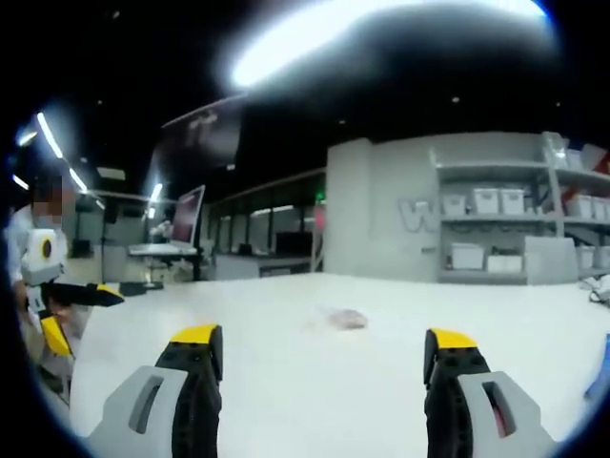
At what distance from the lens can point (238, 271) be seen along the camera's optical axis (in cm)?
241.6

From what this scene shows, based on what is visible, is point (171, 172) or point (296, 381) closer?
point (296, 381)

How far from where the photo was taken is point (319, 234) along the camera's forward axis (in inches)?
115.38

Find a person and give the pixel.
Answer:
(17, 240)

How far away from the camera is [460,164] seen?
1623mm

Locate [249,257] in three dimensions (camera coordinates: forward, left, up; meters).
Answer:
(2.448, 0.882, -0.247)

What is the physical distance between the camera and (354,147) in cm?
282.2

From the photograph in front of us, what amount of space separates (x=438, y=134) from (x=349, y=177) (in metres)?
1.540

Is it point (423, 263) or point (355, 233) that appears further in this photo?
point (355, 233)

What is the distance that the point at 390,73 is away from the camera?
159.6 centimetres

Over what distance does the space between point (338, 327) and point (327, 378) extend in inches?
7.37

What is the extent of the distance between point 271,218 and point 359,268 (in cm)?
245.3

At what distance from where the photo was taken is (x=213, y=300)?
1.695ft

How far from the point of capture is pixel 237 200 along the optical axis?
189.62 inches

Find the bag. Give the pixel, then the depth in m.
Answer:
(343, 319), 0.409 m

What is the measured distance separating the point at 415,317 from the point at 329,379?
327mm

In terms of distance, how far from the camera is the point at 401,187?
2.579 metres

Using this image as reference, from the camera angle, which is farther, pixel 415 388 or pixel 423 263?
pixel 423 263

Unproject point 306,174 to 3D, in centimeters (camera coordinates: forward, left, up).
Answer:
(389.1, 25.0, 126.4)
